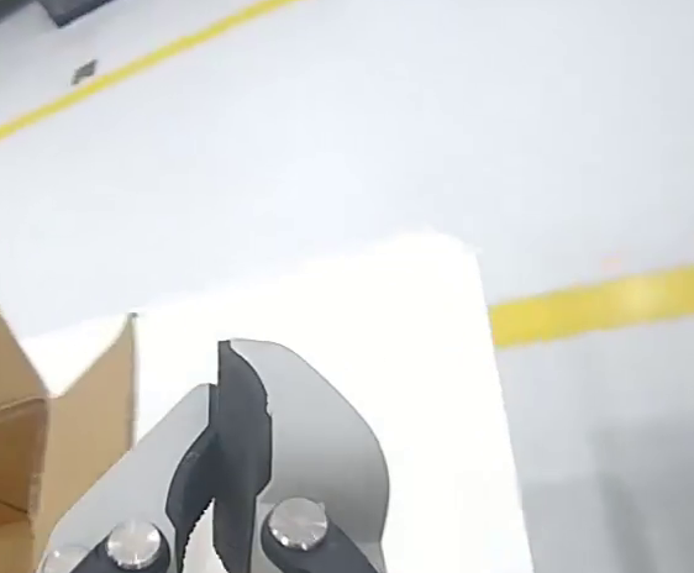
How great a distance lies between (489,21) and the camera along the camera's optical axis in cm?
171.1

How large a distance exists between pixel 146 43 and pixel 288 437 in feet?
8.24

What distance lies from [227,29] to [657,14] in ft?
4.25

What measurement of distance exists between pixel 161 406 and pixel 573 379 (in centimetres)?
78.5

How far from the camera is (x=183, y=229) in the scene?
1.64 m

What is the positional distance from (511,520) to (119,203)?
1.69m

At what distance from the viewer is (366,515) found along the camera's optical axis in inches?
3.68

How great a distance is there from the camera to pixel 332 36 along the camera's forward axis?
1905 millimetres

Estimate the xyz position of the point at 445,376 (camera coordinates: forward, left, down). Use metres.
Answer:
(0.460, -0.071, 0.068)

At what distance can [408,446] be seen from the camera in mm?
437

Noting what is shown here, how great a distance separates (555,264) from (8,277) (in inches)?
62.30

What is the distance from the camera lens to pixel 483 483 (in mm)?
404

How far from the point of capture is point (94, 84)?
2.28 metres

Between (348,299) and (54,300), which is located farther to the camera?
(54,300)

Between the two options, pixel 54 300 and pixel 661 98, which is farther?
pixel 54 300

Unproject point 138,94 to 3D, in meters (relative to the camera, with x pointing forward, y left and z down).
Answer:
(2.116, 0.737, -0.678)

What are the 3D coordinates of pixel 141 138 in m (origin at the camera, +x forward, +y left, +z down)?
(1.956, 0.679, -0.487)

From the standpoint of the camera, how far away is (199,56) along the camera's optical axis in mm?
2114

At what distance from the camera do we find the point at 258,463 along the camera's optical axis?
0.10 metres

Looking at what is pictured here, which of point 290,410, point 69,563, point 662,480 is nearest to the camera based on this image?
point 69,563

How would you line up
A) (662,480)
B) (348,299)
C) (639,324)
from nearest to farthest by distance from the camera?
(348,299), (662,480), (639,324)

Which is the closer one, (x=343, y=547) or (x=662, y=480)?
(x=343, y=547)

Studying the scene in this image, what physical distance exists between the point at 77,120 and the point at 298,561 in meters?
2.42
